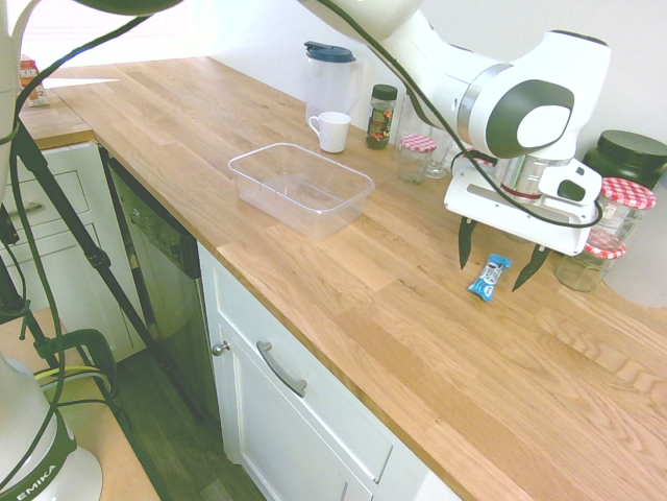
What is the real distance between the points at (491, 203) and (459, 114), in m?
0.17
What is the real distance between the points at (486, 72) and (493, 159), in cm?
15.5
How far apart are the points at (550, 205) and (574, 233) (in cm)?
4.8
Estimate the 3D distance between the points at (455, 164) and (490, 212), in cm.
8.6
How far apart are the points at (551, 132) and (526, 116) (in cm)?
4.5
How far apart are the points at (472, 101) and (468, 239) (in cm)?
25.2
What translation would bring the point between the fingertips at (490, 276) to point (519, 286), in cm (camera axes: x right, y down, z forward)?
3.1, 1.4, -3.5
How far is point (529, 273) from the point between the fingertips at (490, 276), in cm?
6.6
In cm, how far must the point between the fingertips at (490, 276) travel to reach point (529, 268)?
6.9
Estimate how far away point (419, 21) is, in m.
0.43
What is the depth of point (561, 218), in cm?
53.0
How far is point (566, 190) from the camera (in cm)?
49.5
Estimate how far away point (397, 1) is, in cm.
28.9
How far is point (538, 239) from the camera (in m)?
0.56
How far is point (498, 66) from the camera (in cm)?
43.0
